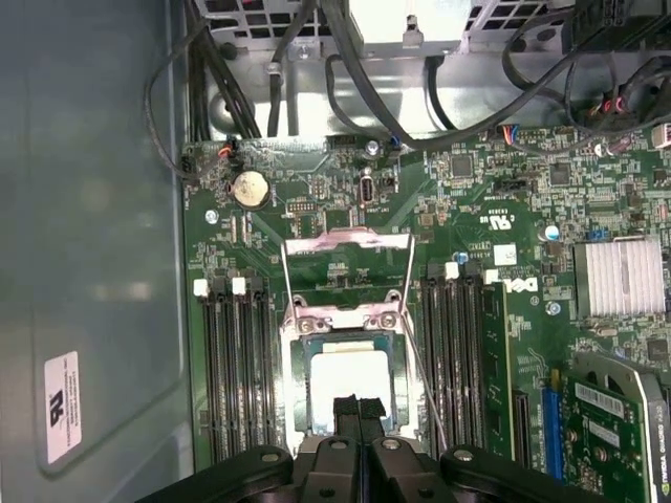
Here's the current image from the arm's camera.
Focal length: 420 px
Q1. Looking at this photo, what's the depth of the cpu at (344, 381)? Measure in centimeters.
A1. 23.1 cm from the camera.

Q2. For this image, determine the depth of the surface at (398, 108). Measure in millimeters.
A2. Somewhere near 258 mm.

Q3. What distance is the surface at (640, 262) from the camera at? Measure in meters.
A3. The camera is 0.236 m from the surface at (640, 262).

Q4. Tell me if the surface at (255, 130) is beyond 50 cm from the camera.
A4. No

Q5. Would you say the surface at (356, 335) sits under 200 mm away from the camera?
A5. No

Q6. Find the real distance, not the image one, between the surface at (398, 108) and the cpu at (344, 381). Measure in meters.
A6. ~0.168 m

